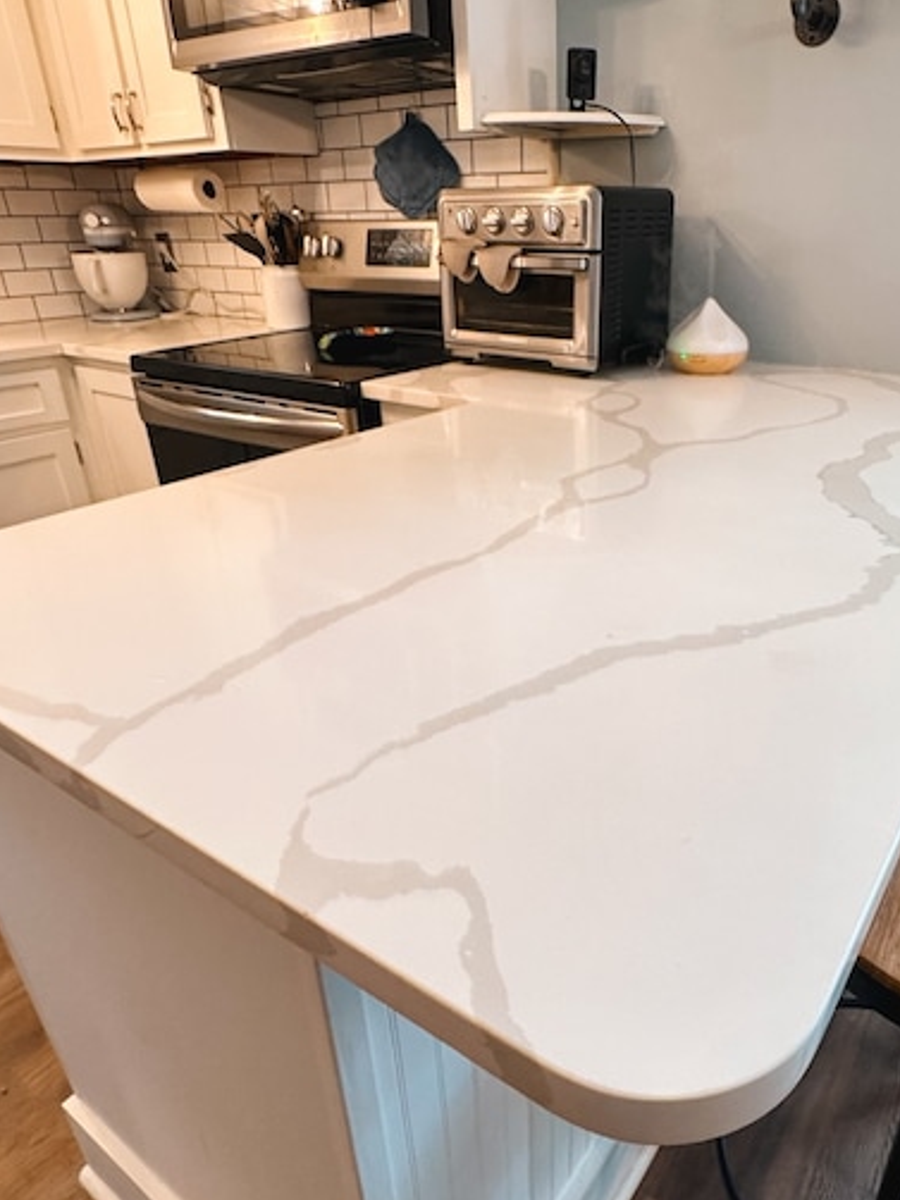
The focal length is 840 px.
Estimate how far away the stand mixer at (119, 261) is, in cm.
268.9
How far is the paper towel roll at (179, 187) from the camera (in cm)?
249.2
